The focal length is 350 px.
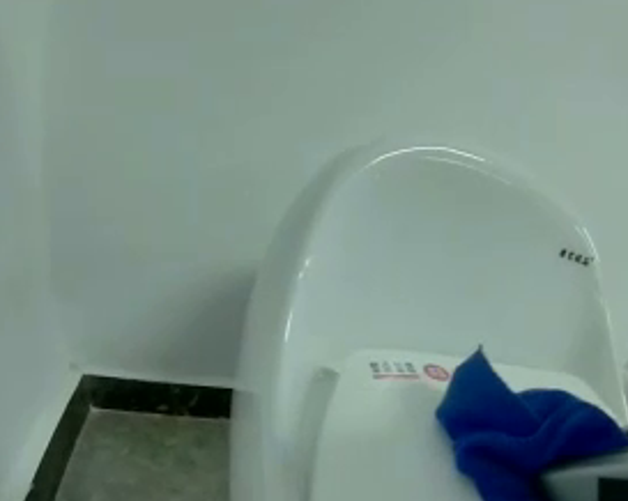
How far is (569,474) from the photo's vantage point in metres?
0.107

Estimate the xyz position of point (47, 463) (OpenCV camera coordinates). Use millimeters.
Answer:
(-471, 318, 440)

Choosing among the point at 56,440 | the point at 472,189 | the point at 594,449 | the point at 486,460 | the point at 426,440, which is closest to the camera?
the point at 594,449

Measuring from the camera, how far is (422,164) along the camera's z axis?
0.289 meters

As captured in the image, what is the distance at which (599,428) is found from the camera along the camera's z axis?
0.115 metres

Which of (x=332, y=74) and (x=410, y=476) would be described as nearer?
(x=410, y=476)

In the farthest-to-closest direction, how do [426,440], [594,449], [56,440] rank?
[56,440]
[426,440]
[594,449]

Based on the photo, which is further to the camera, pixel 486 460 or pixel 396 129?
pixel 396 129

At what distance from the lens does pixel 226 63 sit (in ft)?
1.629

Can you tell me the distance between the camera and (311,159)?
0.557 meters

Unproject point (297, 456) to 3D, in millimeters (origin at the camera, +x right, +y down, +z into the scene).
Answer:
(-11, 118, 177)

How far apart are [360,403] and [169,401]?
24.01 inches

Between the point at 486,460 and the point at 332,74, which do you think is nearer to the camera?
the point at 486,460

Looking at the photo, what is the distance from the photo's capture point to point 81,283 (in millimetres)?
579

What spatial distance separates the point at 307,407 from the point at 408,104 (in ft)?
1.606

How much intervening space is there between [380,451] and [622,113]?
0.774 meters

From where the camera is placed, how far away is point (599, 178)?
0.596 meters

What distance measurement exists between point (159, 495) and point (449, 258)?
24.28 inches

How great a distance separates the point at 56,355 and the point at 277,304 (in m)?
0.591

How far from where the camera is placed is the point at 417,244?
29.4cm

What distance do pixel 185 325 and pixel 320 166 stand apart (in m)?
0.371

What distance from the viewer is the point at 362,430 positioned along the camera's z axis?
189 mm

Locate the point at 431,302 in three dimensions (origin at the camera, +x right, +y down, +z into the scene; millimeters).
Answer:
(106, 43, 303)
